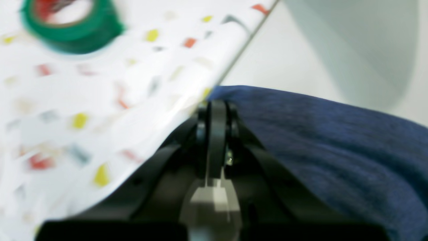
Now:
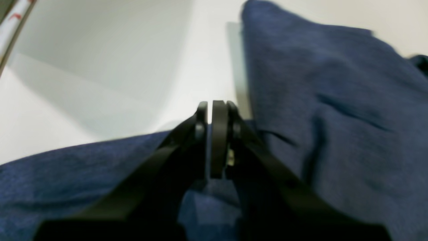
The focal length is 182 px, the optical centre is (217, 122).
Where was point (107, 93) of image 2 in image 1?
[349, 68]
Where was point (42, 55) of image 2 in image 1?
[304, 16]
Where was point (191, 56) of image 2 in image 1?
[421, 64]
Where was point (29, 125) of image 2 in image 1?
[285, 69]
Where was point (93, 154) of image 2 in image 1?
[336, 116]
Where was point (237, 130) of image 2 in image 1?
on the gripper
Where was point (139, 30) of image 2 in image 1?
[382, 25]
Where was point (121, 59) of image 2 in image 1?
[364, 44]
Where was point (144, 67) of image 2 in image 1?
[382, 58]
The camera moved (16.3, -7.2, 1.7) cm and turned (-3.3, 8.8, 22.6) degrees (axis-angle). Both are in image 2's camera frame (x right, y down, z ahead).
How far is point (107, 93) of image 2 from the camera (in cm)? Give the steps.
Match in image 1: (349, 68)
Lens distortion: small
Corrected for the turn = (349, 68) rotated by (3.3, -8.8, -22.6) degrees = (284, 23)
Parallax in x = 284 - 107 = 177 px
Pixels from centre = 284 - 217 = 67 px
Depth = (focal length * move right - pixels from centre * move ahead) / parallax = (182 * 16.3 - 67 * 1.7) / 177 = (2966.6 - 113.9) / 177 = 2852.7 / 177 = 16.1 cm
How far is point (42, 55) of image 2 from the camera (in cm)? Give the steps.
Match in image 1: (304, 16)
Lens distortion: small
Corrected for the turn = (304, 16) rotated by (3.3, -8.8, -22.6) degrees = (227, -14)
Parallax in x = 227 - 42 = 185 px
Pixels from centre = 227 - 217 = 10 px
Depth = (focal length * move right - pixels from centre * move ahead) / parallax = (182 * 16.3 - 10 * 1.7) / 185 = (2966.6 - 17) / 185 = 2949.6 / 185 = 15.9 cm
